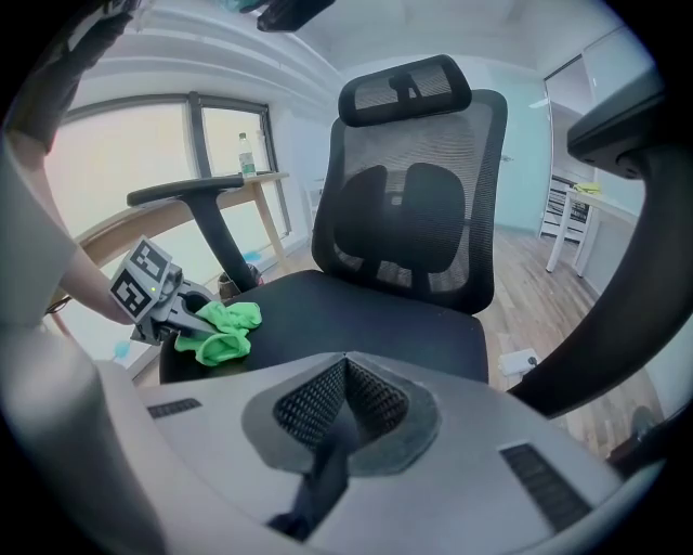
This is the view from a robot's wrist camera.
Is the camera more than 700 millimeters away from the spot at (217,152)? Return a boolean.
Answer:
true
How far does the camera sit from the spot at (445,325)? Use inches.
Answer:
About 9.6 inches.
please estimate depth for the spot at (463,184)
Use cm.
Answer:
26.5 centimeters from the camera.
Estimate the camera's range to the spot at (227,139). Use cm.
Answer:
It's 121.6 centimeters away.
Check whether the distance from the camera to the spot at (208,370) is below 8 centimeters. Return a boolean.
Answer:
false
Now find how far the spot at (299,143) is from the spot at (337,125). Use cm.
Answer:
About 182.1 centimeters apart.
